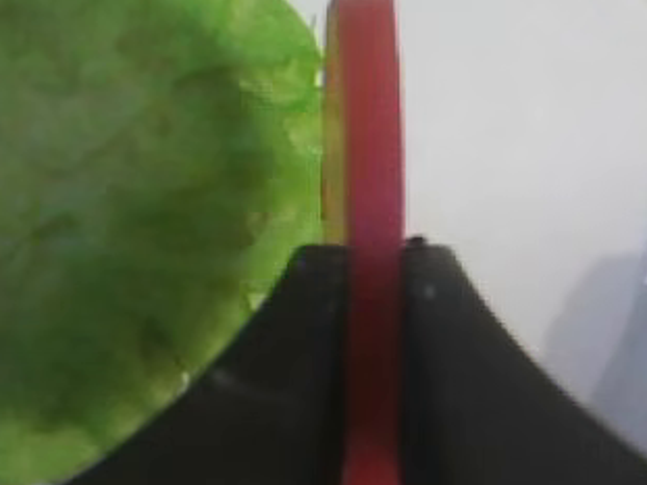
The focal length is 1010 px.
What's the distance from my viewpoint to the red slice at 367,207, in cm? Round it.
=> Approx. 12cm.
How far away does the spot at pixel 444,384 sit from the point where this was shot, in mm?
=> Approx. 87mm.
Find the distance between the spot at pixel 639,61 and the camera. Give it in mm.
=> Approx. 267mm.
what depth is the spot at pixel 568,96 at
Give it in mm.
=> Approx. 260mm.
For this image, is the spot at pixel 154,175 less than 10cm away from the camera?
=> No.
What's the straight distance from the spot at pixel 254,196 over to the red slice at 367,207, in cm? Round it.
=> Approx. 9cm.
